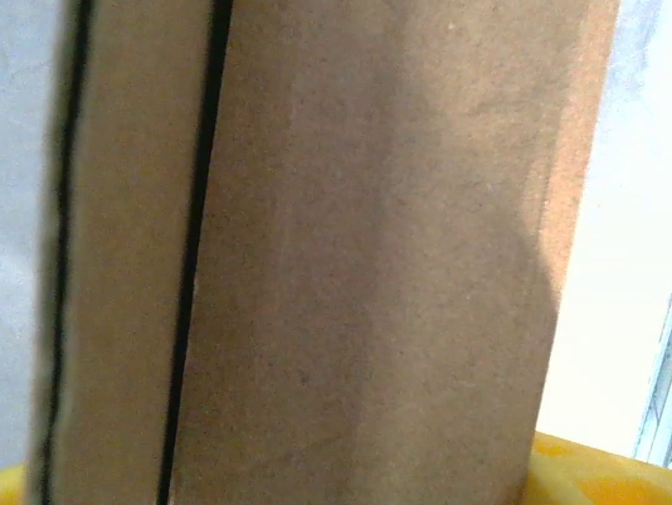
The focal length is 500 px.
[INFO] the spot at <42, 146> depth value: 22 cm.
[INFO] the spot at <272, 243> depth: 6 cm.
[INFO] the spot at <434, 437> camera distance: 6 cm.
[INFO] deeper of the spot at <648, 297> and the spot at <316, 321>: The spot at <648, 297>.
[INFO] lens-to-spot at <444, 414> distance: 6 cm.
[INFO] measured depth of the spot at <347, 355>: 6 cm.
